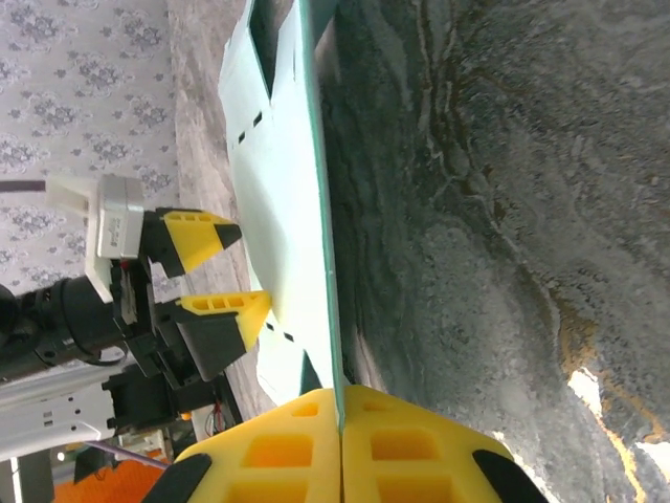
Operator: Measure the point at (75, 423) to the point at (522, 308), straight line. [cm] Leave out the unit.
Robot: 55.0
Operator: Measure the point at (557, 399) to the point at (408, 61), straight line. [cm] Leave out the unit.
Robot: 12.4
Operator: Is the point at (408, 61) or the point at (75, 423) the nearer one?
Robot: point at (408, 61)
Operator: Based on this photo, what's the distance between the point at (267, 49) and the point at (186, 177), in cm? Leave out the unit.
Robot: 38.8
